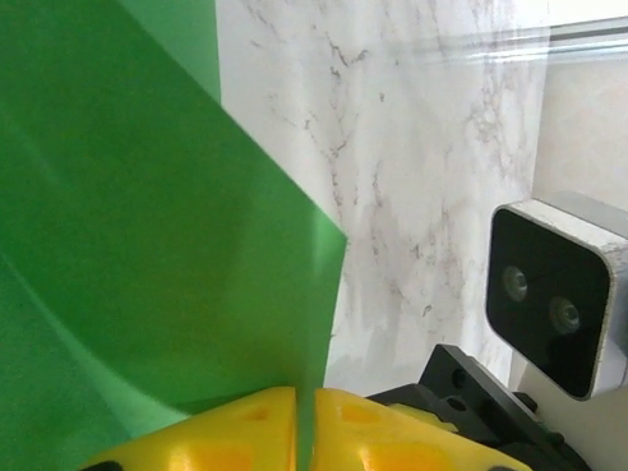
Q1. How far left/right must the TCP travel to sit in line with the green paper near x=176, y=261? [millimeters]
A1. The lateral move that lines the hand up with the green paper near x=176, y=261 is 22 millimeters to the left.

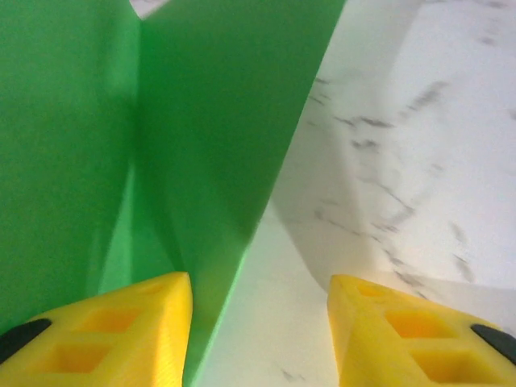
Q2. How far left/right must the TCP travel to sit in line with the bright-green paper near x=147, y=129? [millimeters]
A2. The lateral move that lines the hand up with the bright-green paper near x=147, y=129 is 40 millimeters to the left.

